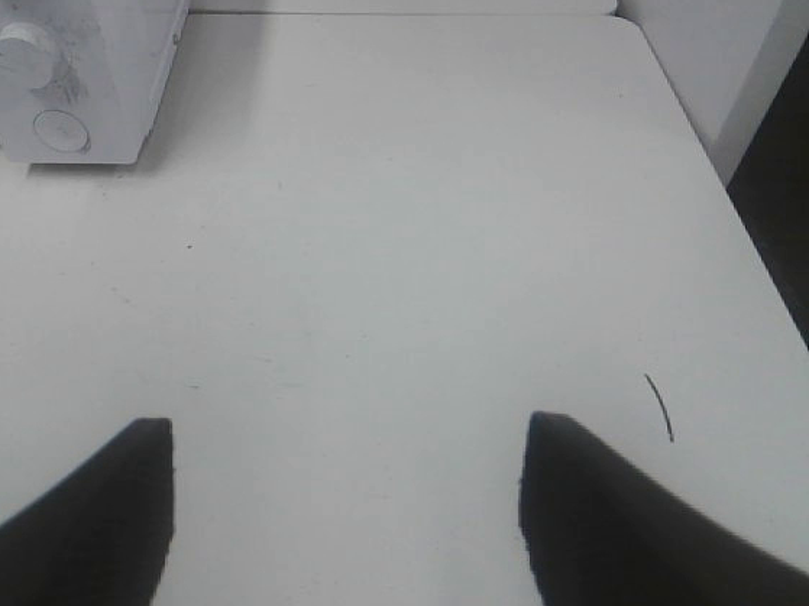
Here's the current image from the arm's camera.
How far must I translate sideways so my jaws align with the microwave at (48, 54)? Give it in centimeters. 16.9 centimeters left to line up with the microwave at (48, 54).
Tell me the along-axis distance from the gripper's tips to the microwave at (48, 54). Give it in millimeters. I'd say 356 millimeters.
